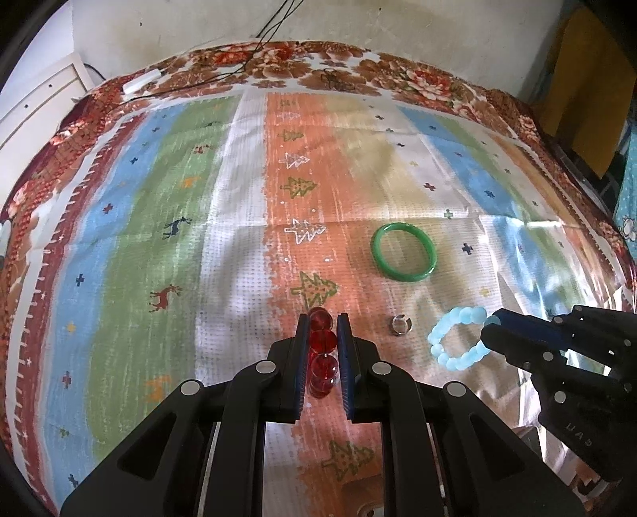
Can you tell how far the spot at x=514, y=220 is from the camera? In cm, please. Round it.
31
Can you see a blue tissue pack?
Nope.
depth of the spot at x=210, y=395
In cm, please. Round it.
7
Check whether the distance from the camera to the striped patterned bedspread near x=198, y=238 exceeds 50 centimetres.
Nope.
